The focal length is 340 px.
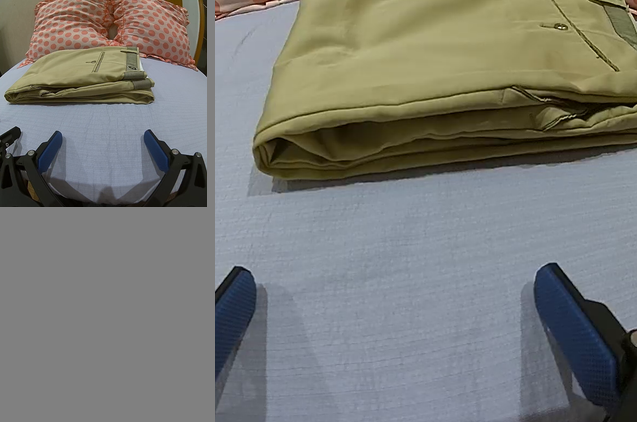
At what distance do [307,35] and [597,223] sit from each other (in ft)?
0.67

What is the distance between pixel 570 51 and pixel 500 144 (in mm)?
109

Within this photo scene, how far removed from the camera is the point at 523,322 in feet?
0.38

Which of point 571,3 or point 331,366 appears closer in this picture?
point 331,366

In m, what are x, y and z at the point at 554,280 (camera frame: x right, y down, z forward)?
(0.043, 0.023, 0.104)

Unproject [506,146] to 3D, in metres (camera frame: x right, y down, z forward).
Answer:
(0.040, -0.031, 0.162)

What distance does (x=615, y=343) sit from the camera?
0.07m

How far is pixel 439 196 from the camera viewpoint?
0.15m

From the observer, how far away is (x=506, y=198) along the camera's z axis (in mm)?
150

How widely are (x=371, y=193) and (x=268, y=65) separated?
152 mm

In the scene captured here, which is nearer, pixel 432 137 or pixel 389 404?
pixel 389 404

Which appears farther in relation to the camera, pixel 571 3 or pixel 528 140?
pixel 571 3

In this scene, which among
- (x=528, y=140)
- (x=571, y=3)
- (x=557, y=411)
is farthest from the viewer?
(x=571, y=3)

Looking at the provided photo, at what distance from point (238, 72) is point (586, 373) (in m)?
0.27

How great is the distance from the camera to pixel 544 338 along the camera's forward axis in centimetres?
11.2

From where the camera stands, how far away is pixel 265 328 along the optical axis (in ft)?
0.35

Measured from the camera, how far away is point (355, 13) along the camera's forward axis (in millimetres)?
219

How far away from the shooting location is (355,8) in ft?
0.72

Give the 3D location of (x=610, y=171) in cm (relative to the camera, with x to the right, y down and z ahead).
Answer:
(10.3, -1.9, 16.5)

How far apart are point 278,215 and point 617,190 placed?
0.17 meters

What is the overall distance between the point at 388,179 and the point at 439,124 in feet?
0.11

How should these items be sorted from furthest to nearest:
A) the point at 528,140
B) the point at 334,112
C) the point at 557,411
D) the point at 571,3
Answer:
the point at 571,3
the point at 528,140
the point at 334,112
the point at 557,411

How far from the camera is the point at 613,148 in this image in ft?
0.58
